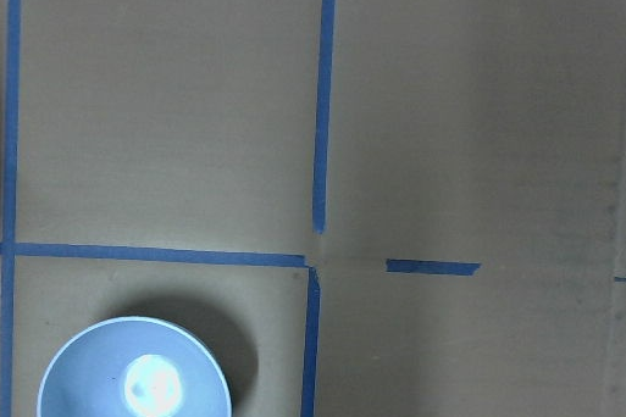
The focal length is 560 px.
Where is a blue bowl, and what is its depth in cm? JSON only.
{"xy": [129, 376], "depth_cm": 44.8}
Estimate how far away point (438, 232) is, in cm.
44.5
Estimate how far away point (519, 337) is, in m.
0.45
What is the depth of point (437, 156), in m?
0.44
